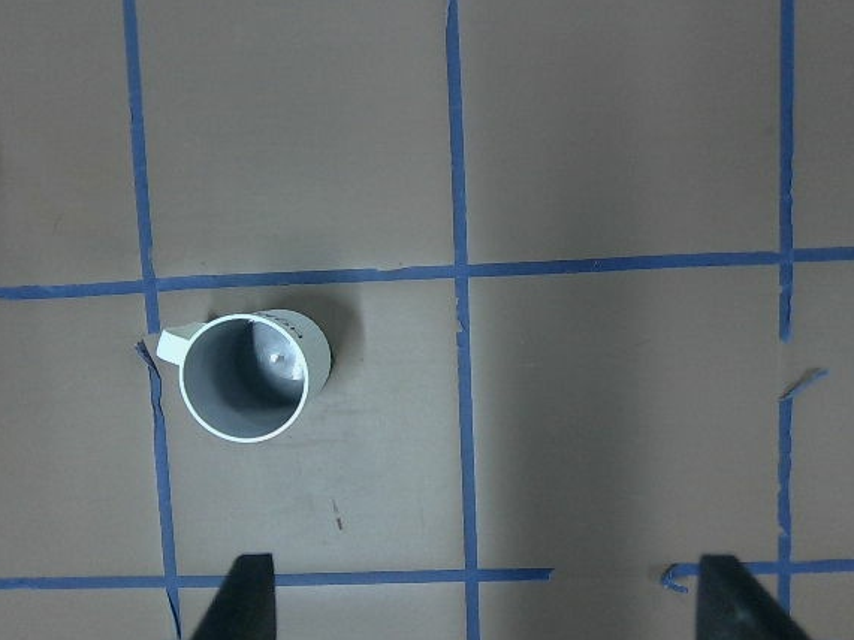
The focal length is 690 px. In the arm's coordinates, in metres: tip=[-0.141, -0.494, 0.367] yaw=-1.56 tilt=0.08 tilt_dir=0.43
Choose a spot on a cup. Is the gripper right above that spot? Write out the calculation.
Cup: at (252, 365)
Where the gripper would land: (463, 377)
Error right in the picture ≈ -0.164 m
Error up in the picture ≈ 0.012 m
Picture right, in the arm's axes = (cos(yaw), sin(yaw)) = (cos(-1.56), sin(-1.56)) = (0.011, -1.000)
Picture up, in the arm's axes = (-sin(yaw), cos(yaw)) = (1.000, 0.011)
Move = error right · picture right + error up · picture up = -0.164 · (0.011, -1.000) + 0.012 · (1.000, 0.011) = (0.010, 0.164) m
New position = tip + move = (-0.141, -0.494) + (0.010, 0.164) = (-0.131, -0.330) m
Length of the move = √(0.010² + 0.164²) = 0.164 m
Lined up (within 0.02 m)? 0.164 ≥ 0.02, so no
